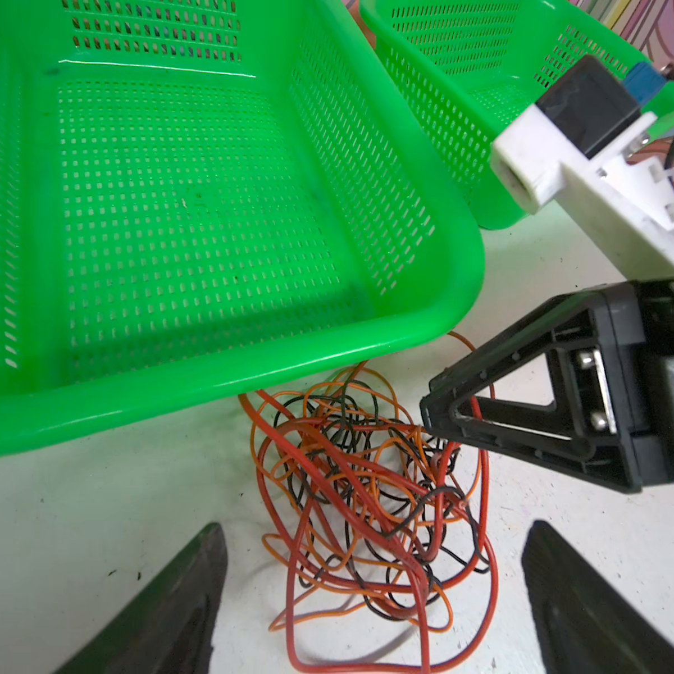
- left or right from the gripper to the green basket located at 153,214: Left
- the green basket located at 153,214 up/down from approach axis (gripper frame): Up by 37 millimetres
- the green basket located at 153,214 offset from the jaw tips along pointing direction: 213 millimetres
